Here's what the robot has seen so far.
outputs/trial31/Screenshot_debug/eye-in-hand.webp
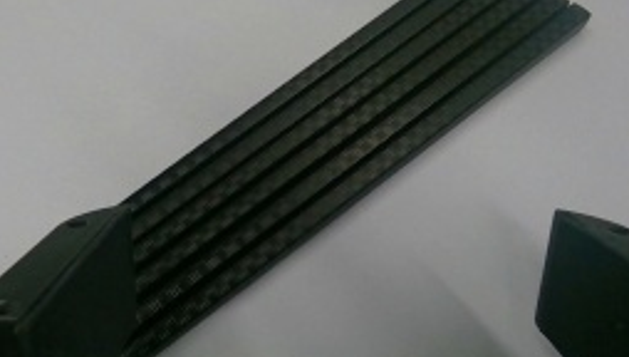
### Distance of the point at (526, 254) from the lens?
12.4 cm

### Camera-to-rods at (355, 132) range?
13.3 cm

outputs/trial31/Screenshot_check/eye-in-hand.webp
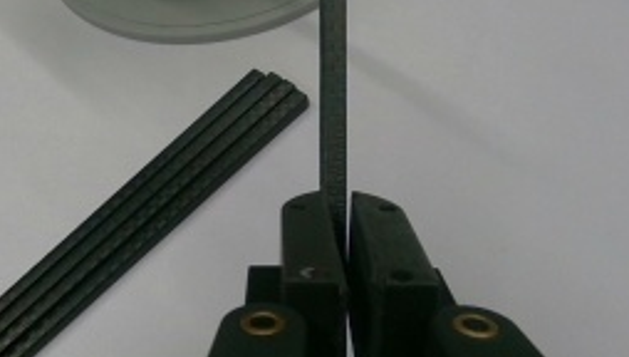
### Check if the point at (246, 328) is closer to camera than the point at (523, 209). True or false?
True

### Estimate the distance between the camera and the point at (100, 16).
22.4 cm

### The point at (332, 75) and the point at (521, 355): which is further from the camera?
The point at (332, 75)

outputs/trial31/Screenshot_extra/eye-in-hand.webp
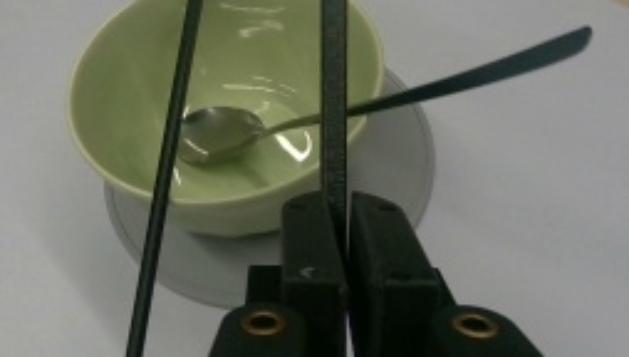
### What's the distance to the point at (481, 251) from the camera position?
23.7 cm

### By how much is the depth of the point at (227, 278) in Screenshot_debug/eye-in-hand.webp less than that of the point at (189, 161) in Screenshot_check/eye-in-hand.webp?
6.9 cm

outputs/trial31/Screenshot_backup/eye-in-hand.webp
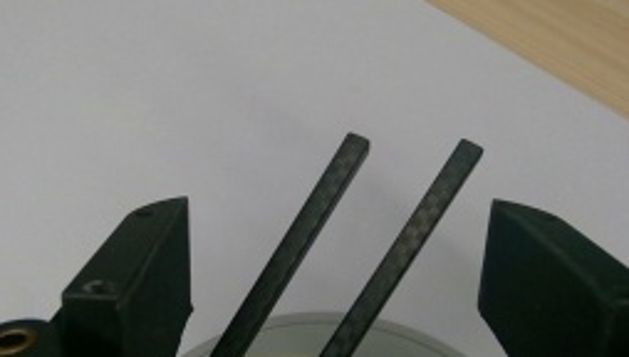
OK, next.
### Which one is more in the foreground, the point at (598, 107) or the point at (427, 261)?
The point at (427, 261)

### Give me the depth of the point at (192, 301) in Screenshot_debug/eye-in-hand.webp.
11.2 cm

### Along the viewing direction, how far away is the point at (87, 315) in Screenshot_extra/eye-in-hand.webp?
22.6 cm

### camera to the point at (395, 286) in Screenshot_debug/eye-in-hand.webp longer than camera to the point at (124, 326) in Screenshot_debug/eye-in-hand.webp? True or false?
True

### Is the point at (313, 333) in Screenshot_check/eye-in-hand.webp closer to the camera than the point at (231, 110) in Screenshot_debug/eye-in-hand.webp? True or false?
True

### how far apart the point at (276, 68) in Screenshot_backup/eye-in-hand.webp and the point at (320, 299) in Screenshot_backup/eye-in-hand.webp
11.0 cm

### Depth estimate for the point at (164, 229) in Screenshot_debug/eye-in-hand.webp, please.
11.9 cm

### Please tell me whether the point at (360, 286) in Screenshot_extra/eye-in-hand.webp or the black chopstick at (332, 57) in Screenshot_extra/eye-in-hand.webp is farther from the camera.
The black chopstick at (332, 57) in Screenshot_extra/eye-in-hand.webp

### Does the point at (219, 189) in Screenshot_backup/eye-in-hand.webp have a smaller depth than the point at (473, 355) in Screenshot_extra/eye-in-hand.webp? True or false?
False

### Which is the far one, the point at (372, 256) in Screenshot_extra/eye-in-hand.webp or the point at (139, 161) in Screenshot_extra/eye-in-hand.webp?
The point at (139, 161) in Screenshot_extra/eye-in-hand.webp

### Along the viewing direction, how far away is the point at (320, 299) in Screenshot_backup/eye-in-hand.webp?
19.5 cm

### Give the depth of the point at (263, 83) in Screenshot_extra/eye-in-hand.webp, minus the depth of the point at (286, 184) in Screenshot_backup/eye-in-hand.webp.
4.6 cm

